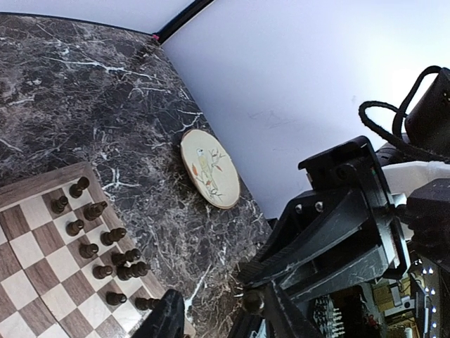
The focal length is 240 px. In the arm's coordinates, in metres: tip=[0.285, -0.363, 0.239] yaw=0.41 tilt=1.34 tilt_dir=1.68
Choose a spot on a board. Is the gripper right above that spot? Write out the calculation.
Board: pixel (52, 297)
Going straight down, the gripper lands at: (69, 312)
Gap right in the picture ≈ -0.021 m
Gap up in the picture ≈ 0.008 m
Picture right, in the arm's axes = (cos(yaw), sin(yaw)) = (cos(0.41), sin(0.41)) = (0.917, 0.399)
Picture up, in the arm's axes = (-sin(yaw), cos(yaw)) = (-0.399, 0.917)
Move = gap right × picture right + gap up × picture up = -0.021 × (0.917, 0.399) + 0.008 × (-0.399, 0.917) = (-0.022, -0.001) m
Target = tip + move = (0.285, -0.363) + (-0.022, -0.001) = (0.263, -0.364) m
Length of the move = √((-0.022)² + (-0.001)²) = 0.022 m
Lined up (within 0.02 m)? 0.022 ≥ 0.02, so no
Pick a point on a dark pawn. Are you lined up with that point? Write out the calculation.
Dark pawn: pixel (75, 190)
Going straight down, the gripper lands at: (69, 312)
Gap right in the picture ≈ -0.040 m (as if seen from straight overhead; perspective puts the point's pixel right of the landing spot)
Gap up in the picture ≈ 0.129 m
Picture right, in the arm's axes = (cos(yaw), sin(yaw)) = (cos(0.41), sin(0.41)) = (0.917, 0.399)
Picture up, in the arm's axes = (-sin(yaw), cos(yaw)) = (-0.399, 0.917)
Move = gap right × picture right + gap up × picture up = -0.040 × (0.917, 0.399) + 0.129 × (-0.399, 0.917) = (-0.088, 0.102) m
Target = tip + move = (0.285, -0.363) + (-0.088, 0.102) = (0.197, -0.261) m
Length of the move = √((-0.088)² + 0.102²) = 0.135 m
Lined up (within 0.02 m)? 0.135 ≥ 0.02, so no
